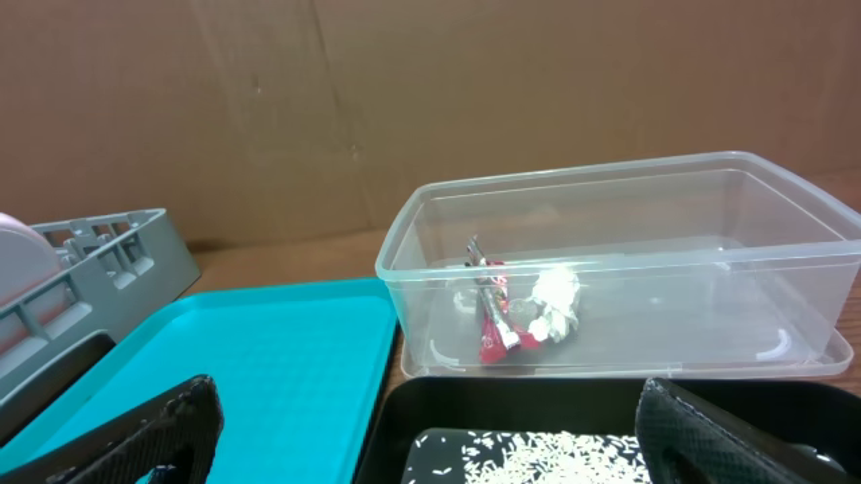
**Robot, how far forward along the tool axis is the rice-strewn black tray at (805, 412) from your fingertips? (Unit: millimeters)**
114 mm.

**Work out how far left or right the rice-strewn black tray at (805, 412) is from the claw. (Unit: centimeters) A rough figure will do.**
Right by 22 cm.

